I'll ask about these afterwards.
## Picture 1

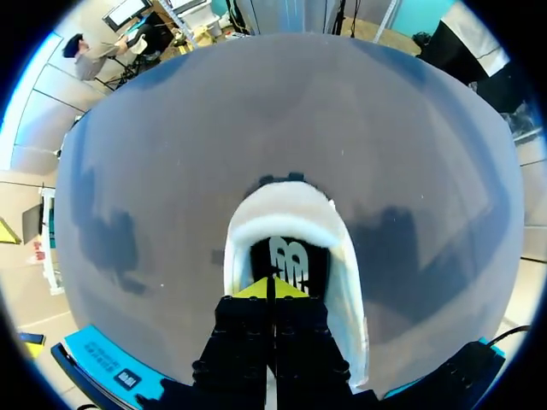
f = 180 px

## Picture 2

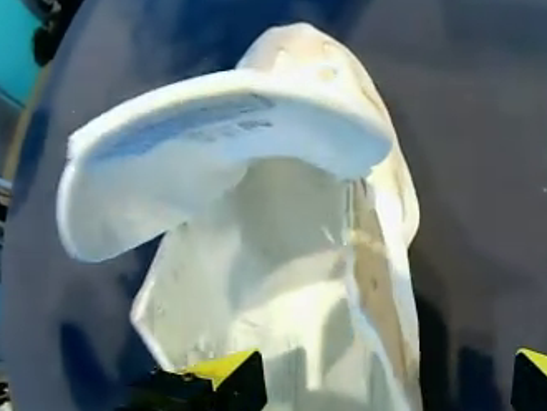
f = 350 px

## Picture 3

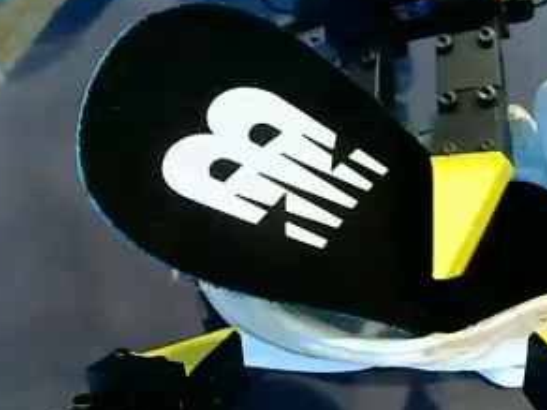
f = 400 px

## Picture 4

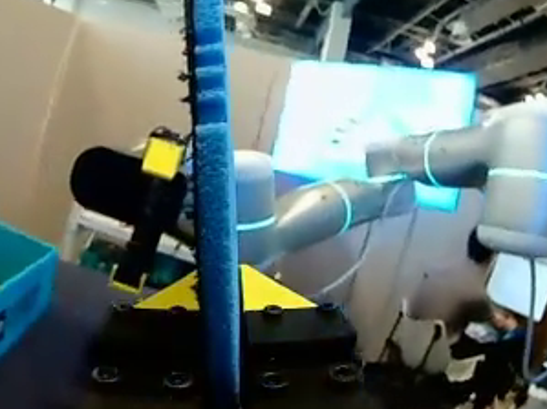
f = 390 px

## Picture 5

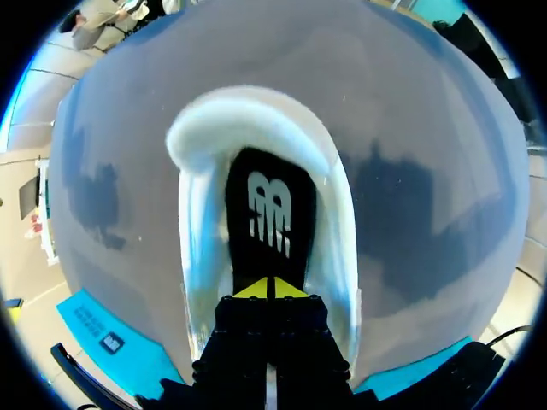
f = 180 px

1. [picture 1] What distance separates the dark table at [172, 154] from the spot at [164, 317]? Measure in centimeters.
Approx. 23.7 cm
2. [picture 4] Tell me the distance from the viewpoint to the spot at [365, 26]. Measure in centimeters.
Approx. 696.2 cm
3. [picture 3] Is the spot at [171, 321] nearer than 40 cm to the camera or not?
Yes
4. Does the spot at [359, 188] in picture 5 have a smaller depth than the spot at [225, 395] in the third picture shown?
No
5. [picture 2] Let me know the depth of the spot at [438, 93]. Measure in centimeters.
Approx. 21.5 cm
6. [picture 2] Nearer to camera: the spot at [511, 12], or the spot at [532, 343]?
The spot at [532, 343]
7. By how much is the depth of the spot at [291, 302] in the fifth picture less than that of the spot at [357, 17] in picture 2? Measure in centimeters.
17.6 cm
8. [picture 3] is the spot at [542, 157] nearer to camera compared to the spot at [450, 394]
Yes
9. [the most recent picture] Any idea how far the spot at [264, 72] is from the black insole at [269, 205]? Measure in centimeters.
Approx. 13.4 cm
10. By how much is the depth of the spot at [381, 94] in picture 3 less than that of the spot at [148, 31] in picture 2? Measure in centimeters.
21.0 cm
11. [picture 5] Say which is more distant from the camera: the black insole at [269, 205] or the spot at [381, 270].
The spot at [381, 270]
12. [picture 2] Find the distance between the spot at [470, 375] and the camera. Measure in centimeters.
Approx. 16.0 cm
